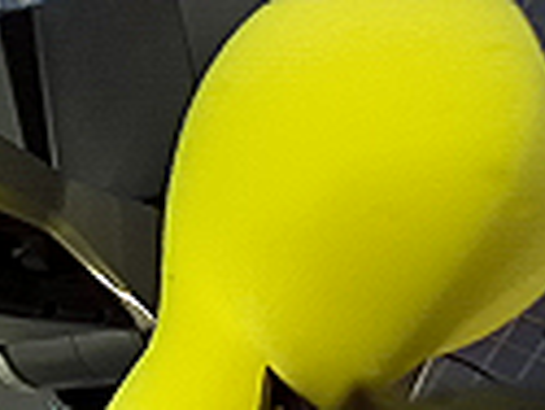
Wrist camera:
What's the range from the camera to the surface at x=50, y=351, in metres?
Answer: Maybe 0.26 metres.
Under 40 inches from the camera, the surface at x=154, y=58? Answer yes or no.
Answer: yes
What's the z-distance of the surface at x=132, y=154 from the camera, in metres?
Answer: I'd estimate 0.37 metres.
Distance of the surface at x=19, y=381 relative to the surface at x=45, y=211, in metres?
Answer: 0.19 metres or so.
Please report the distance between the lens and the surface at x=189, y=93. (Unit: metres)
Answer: 0.35 metres, roughly.
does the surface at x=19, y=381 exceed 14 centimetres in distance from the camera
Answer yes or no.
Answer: yes
